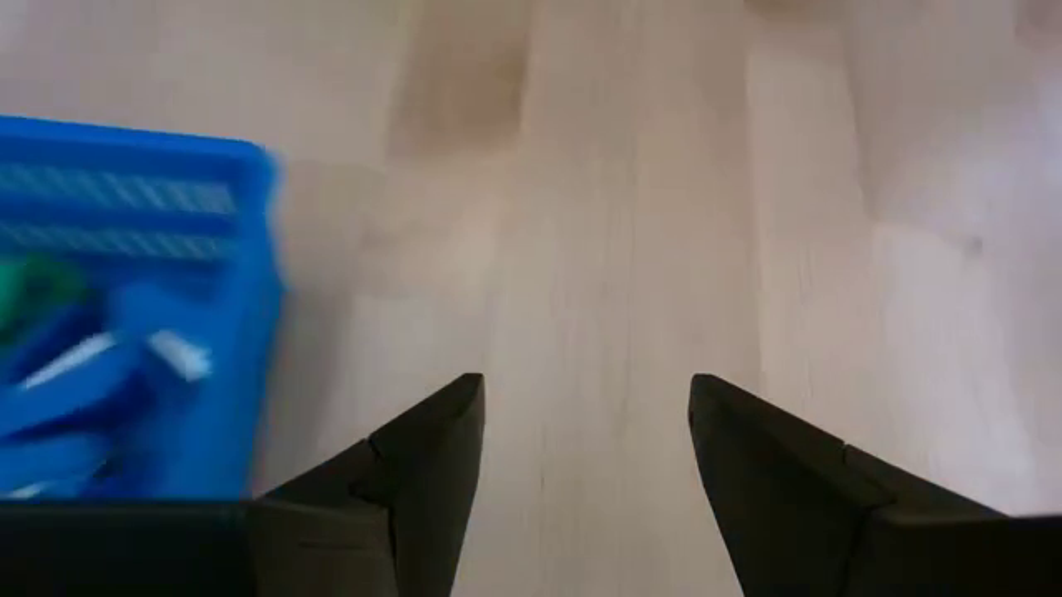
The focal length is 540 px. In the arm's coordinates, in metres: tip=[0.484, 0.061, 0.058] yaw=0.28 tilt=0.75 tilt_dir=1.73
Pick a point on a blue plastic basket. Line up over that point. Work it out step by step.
Blue plastic basket: pixel (133, 315)
Going straight down, the gripper lands at: (548, 441)
Gap right in the picture ≈ -0.125 m
Gap up in the picture ≈ 0.033 m
Picture right, in the arm's axes = (cos(yaw), sin(yaw)) = (cos(0.28), sin(0.28)) = (0.961, 0.276)
Picture up, in the arm's axes = (-sin(yaw), cos(yaw)) = (-0.276, 0.961)
Move = gap right × picture right + gap up × picture up = -0.125 × (0.961, 0.276) + 0.033 × (-0.276, 0.961) = (-0.129, -0.003) m
Goal = tip + move = (0.484, 0.061) + (-0.129, -0.003) = (0.355, 0.058) m
Length of the move = √((-0.129)² + (-0.003)²) = 0.129 m
Lined up before the move (within 0.02 m)? 0.129 ≥ 0.02, so no
